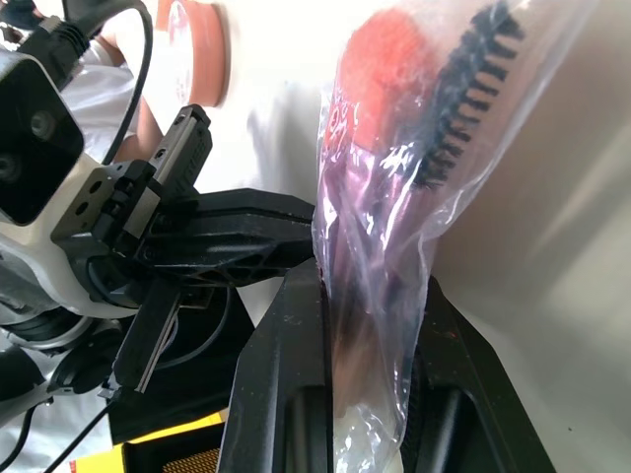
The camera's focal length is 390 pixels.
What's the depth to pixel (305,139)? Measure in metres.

About 0.139 m.

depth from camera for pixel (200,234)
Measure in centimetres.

Depth: 12.5 cm.

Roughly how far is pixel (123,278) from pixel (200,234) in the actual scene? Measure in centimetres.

3.8 cm or so.

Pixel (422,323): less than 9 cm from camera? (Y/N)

Y.

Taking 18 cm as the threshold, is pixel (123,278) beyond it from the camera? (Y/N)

N.

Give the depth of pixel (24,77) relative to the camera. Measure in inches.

The depth is 4.4 in.

